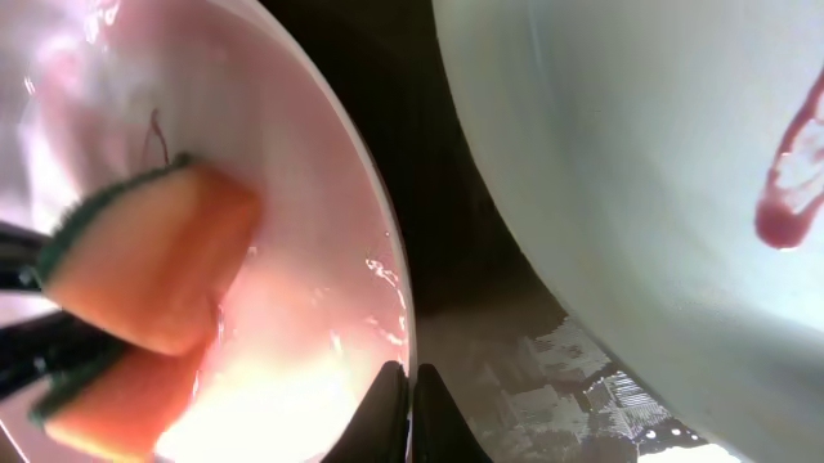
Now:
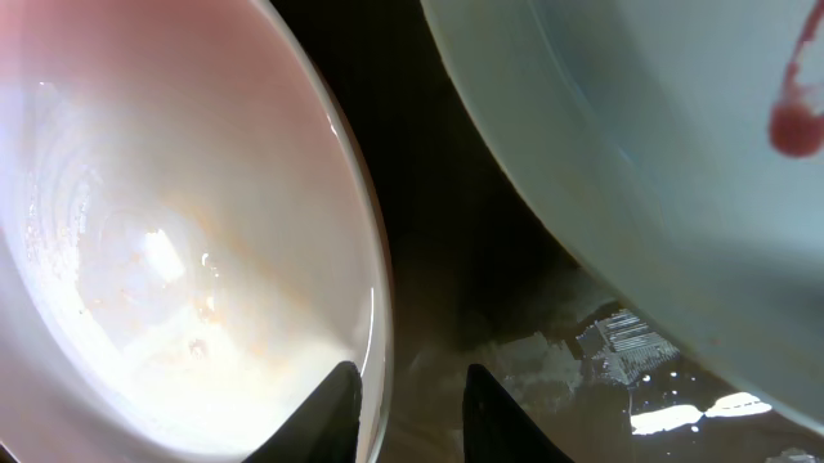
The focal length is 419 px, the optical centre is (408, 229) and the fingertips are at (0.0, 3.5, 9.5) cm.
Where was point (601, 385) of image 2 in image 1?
[607, 437]
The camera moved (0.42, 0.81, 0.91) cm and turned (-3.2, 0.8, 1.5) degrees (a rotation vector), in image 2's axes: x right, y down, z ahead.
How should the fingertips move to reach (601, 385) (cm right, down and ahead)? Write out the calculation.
In image 1: (607, 437)
Lens distortion: small, but the point shifts too little to triangulate reliably
Depth by eye ≈ 9.7 cm
Right of the camera = (x - centre x) · depth / focal length = (601 - 408) · 9.7 / 419 = 4.5 cm
Down from the camera = (y - centre y) · depth / focal length = (385 - 229) · 9.7 / 419 = 3.6 cm
From the fingertips = (right, down, depth) - fingertips = (4.5, 3.6, 9.7) - (0.0, 3.5, 9.5) = (4.5, 0.1, 0.2) cm
Would the fingertips close on that exact spot? maybe
